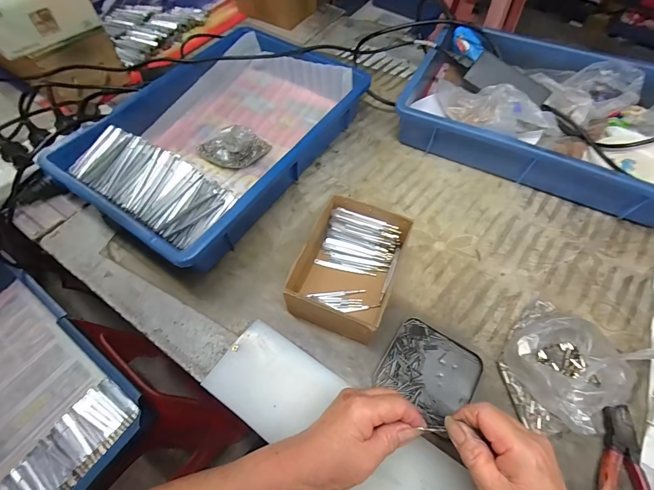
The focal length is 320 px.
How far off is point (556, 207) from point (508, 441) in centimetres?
39.4

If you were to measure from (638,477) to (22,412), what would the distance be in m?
0.77

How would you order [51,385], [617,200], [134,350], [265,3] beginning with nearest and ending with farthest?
[617,200]
[51,385]
[265,3]
[134,350]

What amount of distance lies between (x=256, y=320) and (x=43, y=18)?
534 mm

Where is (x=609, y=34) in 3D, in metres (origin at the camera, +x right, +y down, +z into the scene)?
(1.489, -1.109, 1.683)

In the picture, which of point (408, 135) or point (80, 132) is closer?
point (80, 132)

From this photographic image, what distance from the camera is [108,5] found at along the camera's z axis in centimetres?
72.7

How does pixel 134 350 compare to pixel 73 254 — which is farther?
pixel 134 350

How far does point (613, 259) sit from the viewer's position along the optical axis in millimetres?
445

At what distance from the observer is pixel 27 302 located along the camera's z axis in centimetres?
54.4

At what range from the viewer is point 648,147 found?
488 millimetres

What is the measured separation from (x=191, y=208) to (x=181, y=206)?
1.4 centimetres

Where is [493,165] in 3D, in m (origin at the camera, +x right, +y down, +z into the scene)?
(0.259, -0.124, 0.498)

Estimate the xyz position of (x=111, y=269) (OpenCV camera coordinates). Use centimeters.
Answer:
(-28.6, 3.3, 42.5)

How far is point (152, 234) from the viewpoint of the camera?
1.247 ft

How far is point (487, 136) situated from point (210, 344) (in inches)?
18.48

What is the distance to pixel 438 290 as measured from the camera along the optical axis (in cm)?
42.3

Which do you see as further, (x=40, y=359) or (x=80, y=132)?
(x=40, y=359)

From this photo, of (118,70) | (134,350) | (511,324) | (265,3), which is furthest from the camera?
(134,350)

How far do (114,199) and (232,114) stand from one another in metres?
0.26

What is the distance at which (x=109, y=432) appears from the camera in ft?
1.46

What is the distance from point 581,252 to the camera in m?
0.45

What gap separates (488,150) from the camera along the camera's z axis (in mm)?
484
